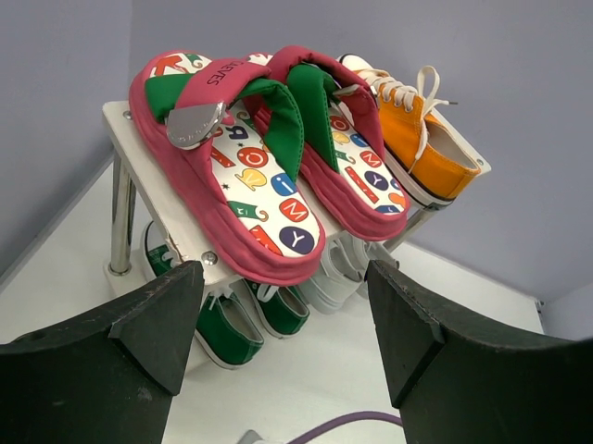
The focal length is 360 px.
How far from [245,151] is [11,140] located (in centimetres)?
36.2

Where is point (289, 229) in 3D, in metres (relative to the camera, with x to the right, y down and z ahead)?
(-0.007, 0.002, 0.260)

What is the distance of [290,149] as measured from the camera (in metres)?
0.298

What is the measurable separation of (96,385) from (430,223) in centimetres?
85.9

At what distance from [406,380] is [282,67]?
0.294 metres

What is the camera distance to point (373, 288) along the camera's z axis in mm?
141

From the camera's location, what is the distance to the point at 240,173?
27.7 centimetres

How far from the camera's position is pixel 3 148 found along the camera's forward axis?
44.8 cm

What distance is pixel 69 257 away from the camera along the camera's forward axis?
0.559m

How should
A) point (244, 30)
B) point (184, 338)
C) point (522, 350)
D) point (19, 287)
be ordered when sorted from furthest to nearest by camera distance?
1. point (244, 30)
2. point (19, 287)
3. point (184, 338)
4. point (522, 350)

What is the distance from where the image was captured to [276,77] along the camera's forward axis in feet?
1.076

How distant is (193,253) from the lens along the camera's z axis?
26.1 centimetres

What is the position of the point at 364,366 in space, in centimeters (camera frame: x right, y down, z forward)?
(11.8, 25.2, 65.2)

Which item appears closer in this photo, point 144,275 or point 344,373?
point 144,275

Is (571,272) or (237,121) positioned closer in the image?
(237,121)

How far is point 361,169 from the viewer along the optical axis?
341 millimetres

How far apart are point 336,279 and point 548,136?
475mm

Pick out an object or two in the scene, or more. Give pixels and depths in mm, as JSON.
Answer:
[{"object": "flip-flops", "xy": [277, 199], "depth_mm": 274}]
